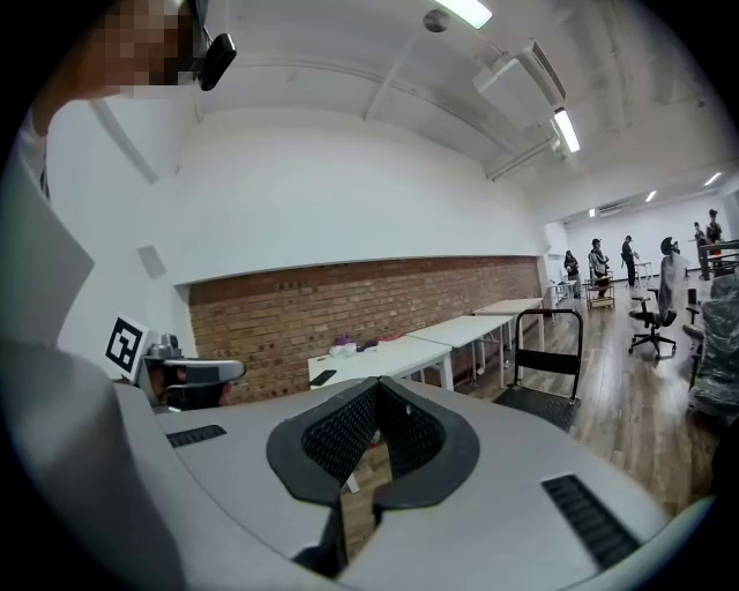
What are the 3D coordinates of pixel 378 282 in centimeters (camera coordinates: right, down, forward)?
(0.8, -11.1, 149.3)

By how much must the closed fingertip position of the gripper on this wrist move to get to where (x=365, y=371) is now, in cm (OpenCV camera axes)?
(-5.5, 34.4, 75.9)

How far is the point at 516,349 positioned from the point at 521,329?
47.1cm

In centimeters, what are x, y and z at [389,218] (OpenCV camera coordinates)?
(10.7, -65.8, 142.7)

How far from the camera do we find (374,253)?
1342mm

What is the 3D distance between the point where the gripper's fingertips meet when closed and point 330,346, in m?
1.277

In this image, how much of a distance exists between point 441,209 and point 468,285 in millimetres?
942

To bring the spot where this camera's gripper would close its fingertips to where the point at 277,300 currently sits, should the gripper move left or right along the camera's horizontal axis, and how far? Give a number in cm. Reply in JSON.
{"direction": "left", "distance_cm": 71.4}

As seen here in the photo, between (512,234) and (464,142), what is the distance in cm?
161.7

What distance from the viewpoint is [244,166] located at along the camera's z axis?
966mm

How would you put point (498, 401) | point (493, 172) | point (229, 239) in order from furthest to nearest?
point (493, 172)
point (498, 401)
point (229, 239)

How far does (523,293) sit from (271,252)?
12.296ft

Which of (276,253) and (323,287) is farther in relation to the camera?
(323,287)

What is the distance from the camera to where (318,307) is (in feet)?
4.185

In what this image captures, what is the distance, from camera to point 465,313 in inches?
75.14

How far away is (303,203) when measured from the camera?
114.5cm

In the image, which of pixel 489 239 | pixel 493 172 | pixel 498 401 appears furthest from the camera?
pixel 493 172

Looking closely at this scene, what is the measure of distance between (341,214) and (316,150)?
2.194 feet

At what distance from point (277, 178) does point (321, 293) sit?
96.4 cm

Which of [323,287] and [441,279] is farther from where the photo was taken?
[441,279]

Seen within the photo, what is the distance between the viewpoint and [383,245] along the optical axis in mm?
1382

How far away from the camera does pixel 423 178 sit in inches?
64.96

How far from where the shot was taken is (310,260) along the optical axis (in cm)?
114.2

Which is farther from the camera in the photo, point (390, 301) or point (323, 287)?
point (390, 301)

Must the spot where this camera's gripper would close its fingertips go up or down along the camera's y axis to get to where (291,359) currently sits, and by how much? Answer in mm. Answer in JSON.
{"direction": "down", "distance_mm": 421}

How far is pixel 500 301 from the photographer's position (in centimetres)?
220.6

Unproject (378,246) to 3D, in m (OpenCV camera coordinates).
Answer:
(0.007, -0.389, 1.360)
